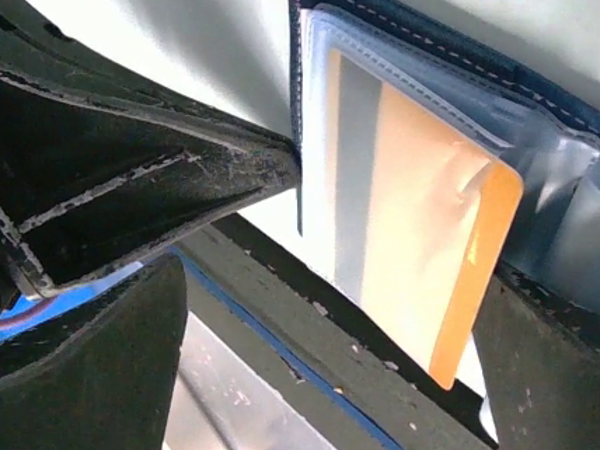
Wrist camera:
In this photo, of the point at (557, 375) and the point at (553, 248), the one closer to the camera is the point at (557, 375).
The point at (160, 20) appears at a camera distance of 20.3 centimetres.
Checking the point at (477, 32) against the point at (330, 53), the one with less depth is the point at (477, 32).
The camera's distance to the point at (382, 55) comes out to 12.1 centimetres.
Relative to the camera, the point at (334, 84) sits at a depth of 13.7 centimetres.
